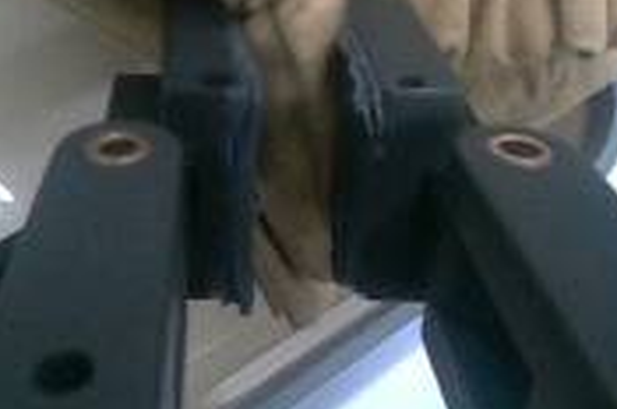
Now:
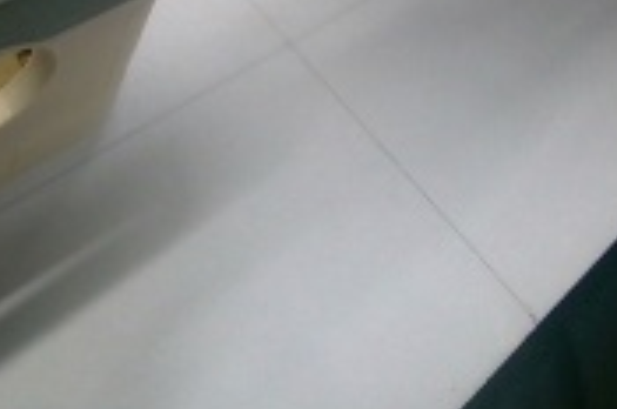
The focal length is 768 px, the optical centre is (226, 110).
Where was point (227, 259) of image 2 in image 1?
hidden
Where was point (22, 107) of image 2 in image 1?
hidden
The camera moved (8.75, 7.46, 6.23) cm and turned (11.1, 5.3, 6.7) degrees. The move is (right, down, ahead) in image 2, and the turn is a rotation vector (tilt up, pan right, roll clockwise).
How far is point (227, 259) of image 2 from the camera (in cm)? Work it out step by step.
Match in image 1: hidden, so can't triangulate
Depth ≈ 19.6 cm
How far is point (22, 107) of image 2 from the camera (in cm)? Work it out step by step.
Match in image 1: hidden, so can't triangulate
Depth ≈ 14.4 cm
